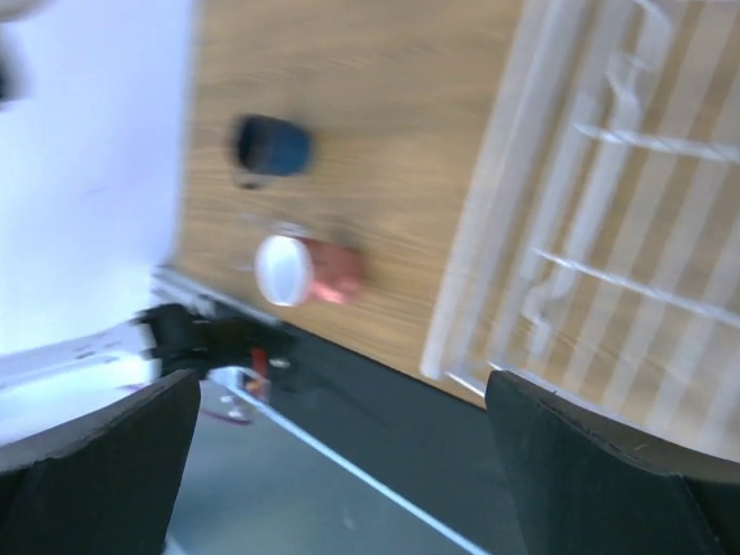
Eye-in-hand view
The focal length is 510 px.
Input: In this picture, how far from the camera is the blue cup (millimetres)?
Output: roughly 538 millimeters
Input: How long is the blue cup, measured along its longest visible side (millimetres)?
Output: roughly 87 millimeters
Input: Set the gripper width for the blue cup: how wide is it (millimetres)?
Output: roughly 61 millimeters
